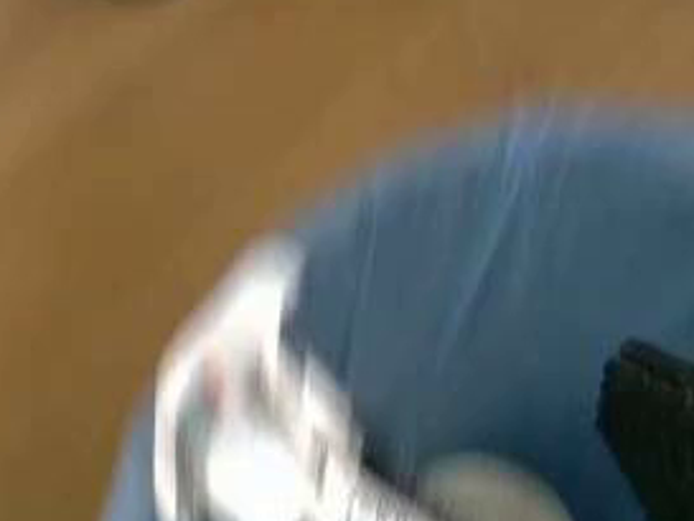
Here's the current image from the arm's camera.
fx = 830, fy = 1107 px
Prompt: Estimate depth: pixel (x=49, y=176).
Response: roughly 54.9 cm

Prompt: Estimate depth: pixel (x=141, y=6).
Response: roughly 64.0 cm

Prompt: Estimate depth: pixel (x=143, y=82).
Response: roughly 59.7 cm

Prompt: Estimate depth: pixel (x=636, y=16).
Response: roughly 65.4 cm

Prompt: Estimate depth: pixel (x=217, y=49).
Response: roughly 62.0 cm

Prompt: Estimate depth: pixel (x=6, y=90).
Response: roughly 58.8 cm

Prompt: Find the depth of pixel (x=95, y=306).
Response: roughly 49.9 cm

